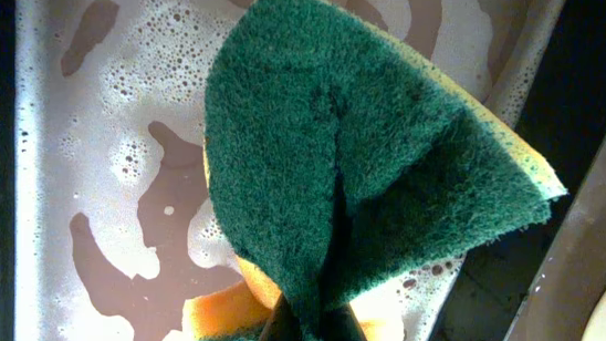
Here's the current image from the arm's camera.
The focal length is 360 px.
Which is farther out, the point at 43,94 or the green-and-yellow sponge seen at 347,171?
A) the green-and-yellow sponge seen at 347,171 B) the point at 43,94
B)
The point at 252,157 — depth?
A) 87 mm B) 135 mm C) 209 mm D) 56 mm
A)
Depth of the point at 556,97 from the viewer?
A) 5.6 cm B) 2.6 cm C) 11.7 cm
C)
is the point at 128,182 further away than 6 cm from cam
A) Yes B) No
A)
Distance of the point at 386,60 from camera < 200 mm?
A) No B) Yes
B)
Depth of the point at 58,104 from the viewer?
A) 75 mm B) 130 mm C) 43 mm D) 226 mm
B)
